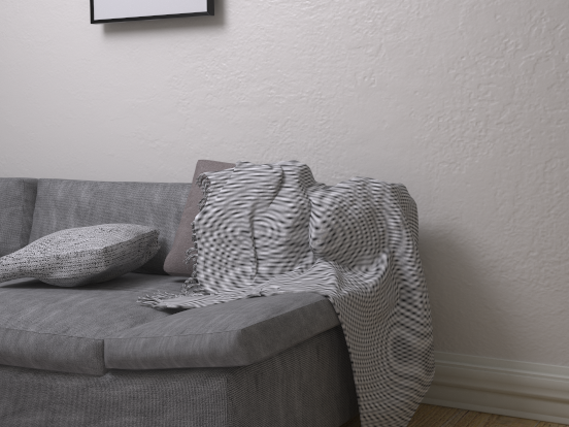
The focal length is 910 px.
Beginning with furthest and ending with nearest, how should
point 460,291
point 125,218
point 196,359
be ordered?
point 125,218
point 460,291
point 196,359

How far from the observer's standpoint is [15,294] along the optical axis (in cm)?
273

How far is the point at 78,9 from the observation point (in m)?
3.73

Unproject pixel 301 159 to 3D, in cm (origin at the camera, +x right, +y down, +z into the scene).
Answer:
(6, -19, 326)

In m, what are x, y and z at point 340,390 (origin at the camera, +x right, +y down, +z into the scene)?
(0.16, 0.49, 2.56)

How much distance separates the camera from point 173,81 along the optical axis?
3521mm

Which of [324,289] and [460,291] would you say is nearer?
[324,289]

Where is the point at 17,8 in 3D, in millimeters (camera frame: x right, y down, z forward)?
(-1134, -870, 3911)

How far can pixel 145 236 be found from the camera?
301 cm

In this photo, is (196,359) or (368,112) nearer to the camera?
(196,359)

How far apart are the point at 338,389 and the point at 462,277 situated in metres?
0.68

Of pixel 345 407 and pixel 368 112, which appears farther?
pixel 368 112

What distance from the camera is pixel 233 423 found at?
2108 mm

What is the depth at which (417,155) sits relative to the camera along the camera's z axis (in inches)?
119

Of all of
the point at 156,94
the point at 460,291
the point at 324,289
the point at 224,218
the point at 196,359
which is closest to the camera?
the point at 196,359

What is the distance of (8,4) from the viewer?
12.9 feet

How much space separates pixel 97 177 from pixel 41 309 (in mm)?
1304

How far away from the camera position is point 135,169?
12.0ft

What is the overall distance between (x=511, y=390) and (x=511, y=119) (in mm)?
864

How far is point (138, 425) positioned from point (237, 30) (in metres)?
1.63

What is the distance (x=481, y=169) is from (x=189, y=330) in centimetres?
121

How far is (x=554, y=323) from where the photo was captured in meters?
2.84

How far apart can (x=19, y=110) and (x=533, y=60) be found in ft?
7.33
